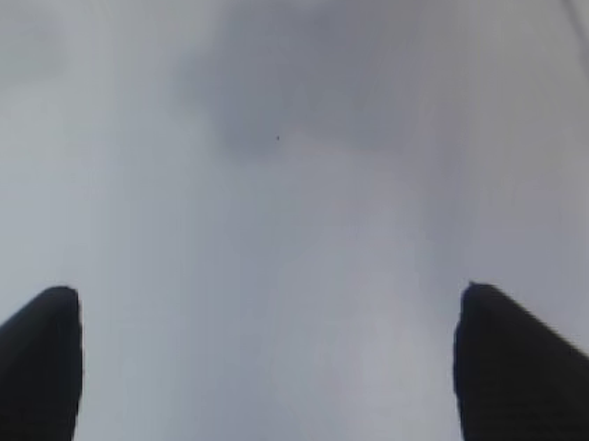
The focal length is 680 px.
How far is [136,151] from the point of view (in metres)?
0.26

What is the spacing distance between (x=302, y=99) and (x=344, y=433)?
139 mm

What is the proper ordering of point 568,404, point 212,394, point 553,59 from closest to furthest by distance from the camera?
1. point 568,404
2. point 212,394
3. point 553,59

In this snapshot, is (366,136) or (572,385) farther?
(366,136)

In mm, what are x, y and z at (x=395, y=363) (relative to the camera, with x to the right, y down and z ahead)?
(42, 60, 301)

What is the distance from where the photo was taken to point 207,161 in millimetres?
268

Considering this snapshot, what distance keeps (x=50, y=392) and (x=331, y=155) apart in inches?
7.63

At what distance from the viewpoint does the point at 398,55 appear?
0.941ft

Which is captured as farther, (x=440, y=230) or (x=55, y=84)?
(x=440, y=230)

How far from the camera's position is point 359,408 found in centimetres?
29.9

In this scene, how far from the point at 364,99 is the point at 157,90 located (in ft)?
0.28

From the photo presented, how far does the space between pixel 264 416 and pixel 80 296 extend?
0.09m

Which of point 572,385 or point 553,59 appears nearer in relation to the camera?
point 572,385

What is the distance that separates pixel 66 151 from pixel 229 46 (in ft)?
0.25

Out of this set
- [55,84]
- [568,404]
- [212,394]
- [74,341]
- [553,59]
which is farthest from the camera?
[553,59]

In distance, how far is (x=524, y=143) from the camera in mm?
309

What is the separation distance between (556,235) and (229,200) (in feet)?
0.49

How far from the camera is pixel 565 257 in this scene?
0.32 metres

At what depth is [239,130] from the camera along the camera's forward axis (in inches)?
10.65

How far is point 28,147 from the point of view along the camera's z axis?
0.813ft

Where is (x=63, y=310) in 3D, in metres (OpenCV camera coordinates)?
(-0.036, 0.014, 0.106)

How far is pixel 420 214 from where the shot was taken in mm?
298

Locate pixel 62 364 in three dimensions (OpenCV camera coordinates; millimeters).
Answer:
(-36, 22, 108)
